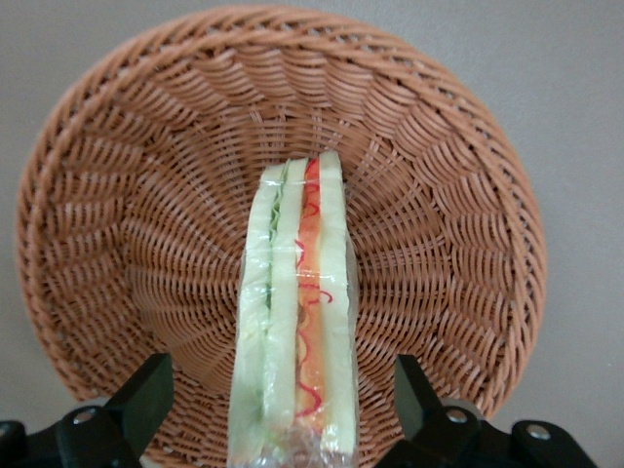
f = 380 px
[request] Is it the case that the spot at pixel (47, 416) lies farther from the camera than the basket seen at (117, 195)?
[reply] yes
